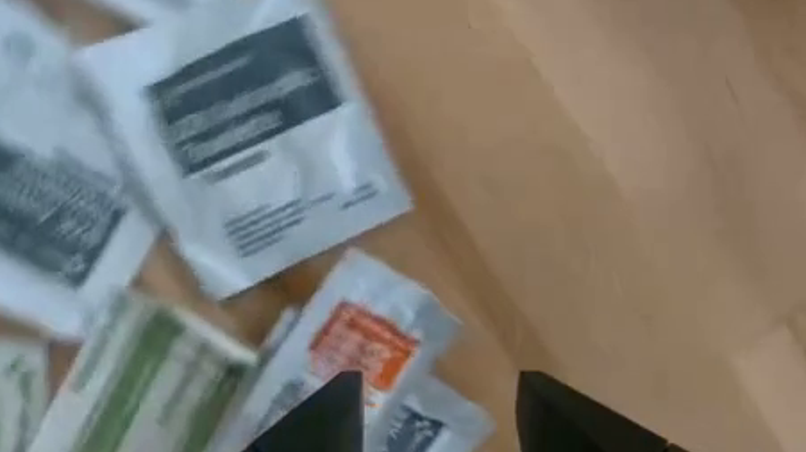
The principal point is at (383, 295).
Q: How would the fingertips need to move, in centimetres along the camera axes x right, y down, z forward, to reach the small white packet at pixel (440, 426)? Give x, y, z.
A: (0.0, 1.2, 2.5)
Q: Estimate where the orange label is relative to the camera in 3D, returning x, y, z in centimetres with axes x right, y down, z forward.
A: (-0.8, 1.1, 13.0)
